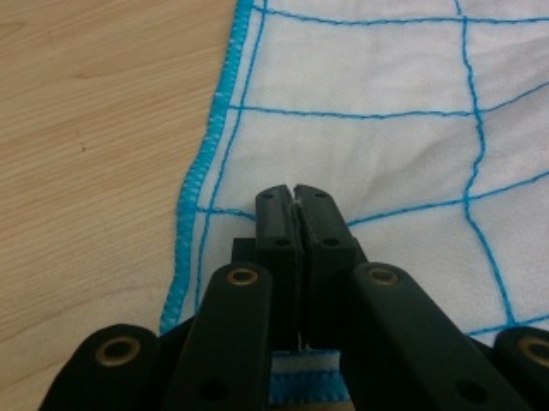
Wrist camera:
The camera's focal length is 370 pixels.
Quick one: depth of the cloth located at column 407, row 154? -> 12.6cm
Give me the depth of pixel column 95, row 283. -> 11.0cm
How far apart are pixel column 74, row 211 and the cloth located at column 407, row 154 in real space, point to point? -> 11.3cm
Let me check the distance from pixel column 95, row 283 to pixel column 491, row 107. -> 14.5cm
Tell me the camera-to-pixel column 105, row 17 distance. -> 17.1cm
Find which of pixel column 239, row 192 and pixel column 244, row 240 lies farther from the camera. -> pixel column 239, row 192
